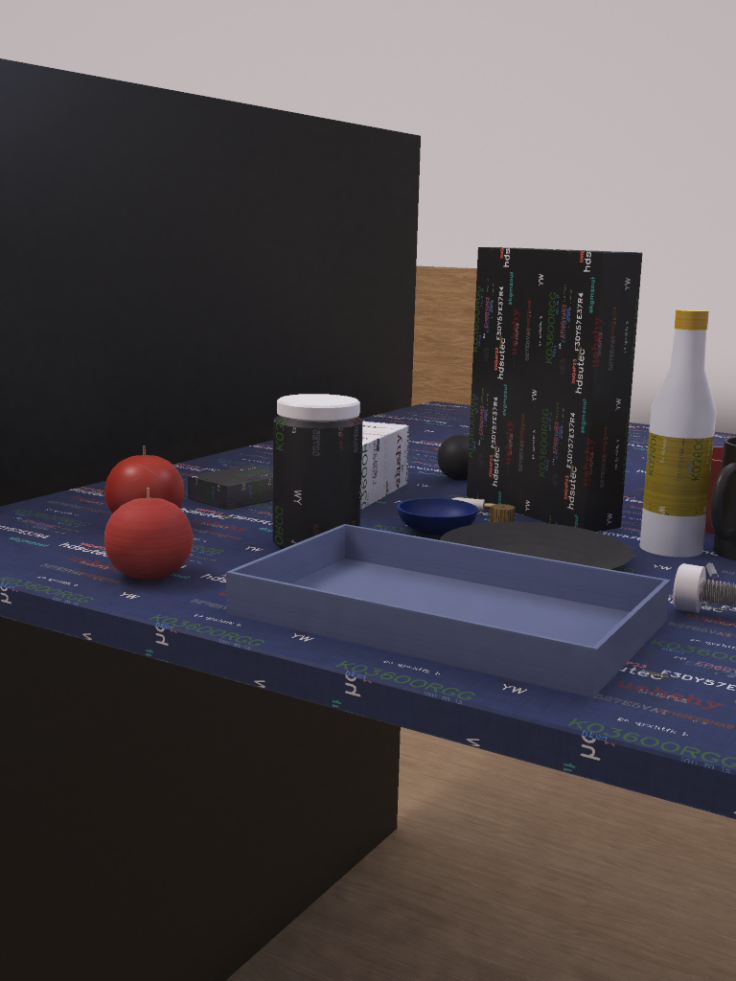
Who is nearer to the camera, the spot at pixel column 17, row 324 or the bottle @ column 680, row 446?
bottle @ column 680, row 446
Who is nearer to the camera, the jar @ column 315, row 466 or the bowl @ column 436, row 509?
jar
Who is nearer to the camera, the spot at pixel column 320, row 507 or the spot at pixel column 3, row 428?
spot at pixel column 320, row 507
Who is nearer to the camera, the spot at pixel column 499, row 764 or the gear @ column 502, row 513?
gear @ column 502, row 513
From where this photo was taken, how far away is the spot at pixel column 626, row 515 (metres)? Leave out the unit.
1.22
